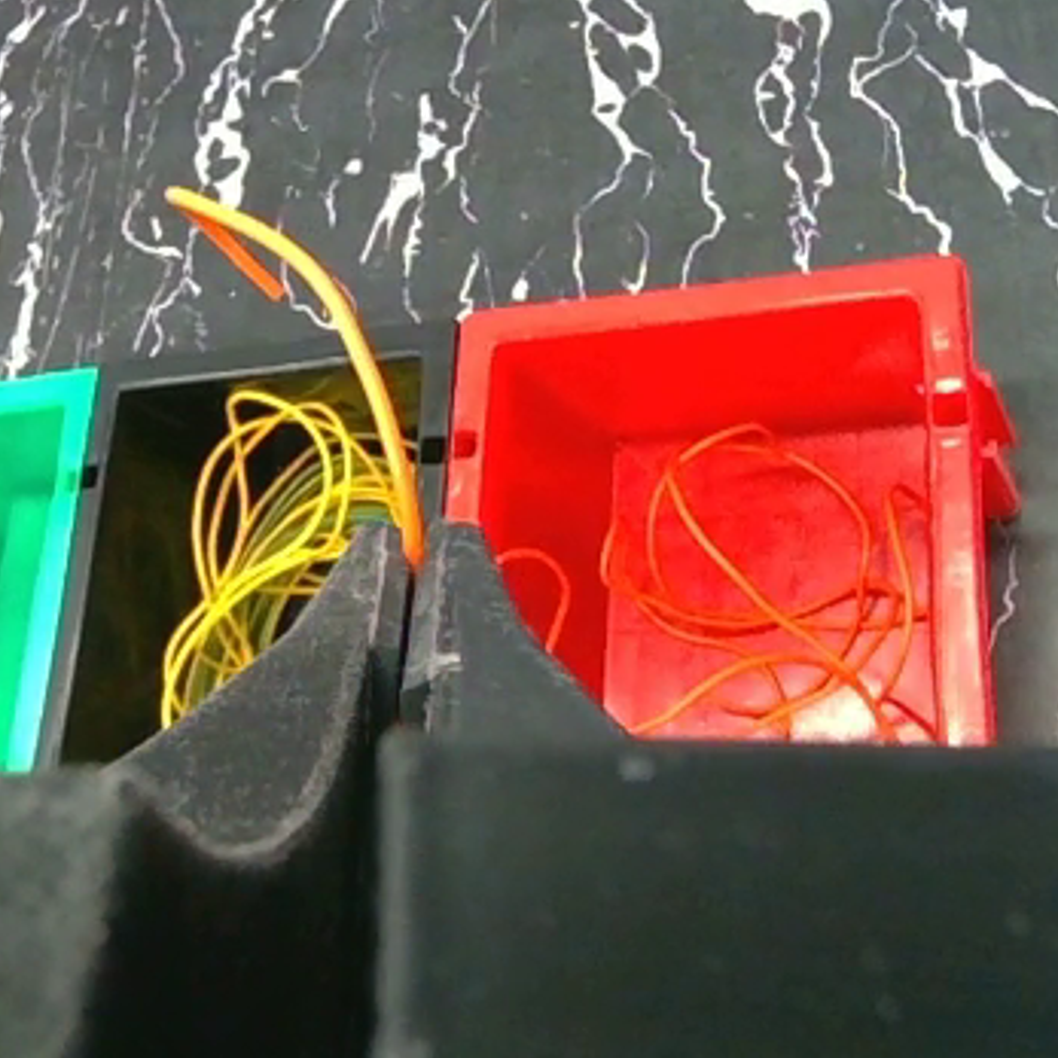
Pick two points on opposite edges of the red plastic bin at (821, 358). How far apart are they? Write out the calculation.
Real span: about 13.2 cm
Opposite edges: (446, 500), (1016, 500)
Span in pixels = 1016 - 446 = 570 px
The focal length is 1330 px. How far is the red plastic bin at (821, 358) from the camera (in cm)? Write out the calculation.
Distance = focal length * real span / span in pixels = 1330 * 13.2 / 570 = 30.8 cm
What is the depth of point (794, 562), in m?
0.35
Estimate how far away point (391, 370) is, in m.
0.34
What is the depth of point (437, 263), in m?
0.44
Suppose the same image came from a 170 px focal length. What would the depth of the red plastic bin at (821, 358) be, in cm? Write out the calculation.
Distance = focal length * real span / span in pixels = 170 * 13.2 / 570 = 3.9 cm
